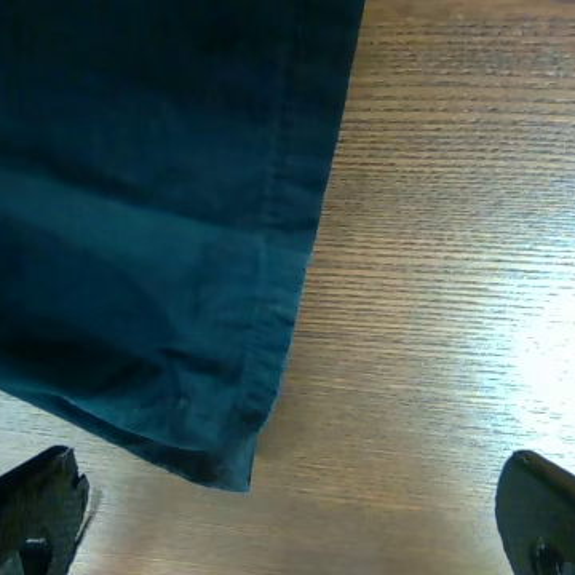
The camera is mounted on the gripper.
### Compute the up-down displacement of the navy fabric @ (58,157) from the gripper's pointing axis in the end effector's frame. Answer in a sentence.
From the hand camera's perspective, the navy fabric @ (58,157) is offset from the gripper centerline by 4 centimetres up.

### Is the navy fabric @ (58,157) located at the right of the gripper, in this picture?
No.

### What advance is still needed to bring the fingertips level with the navy fabric @ (58,157)? Answer in a sentence.
To be level with the navy fabric @ (58,157), the gripper must still advance 9 centimetres.

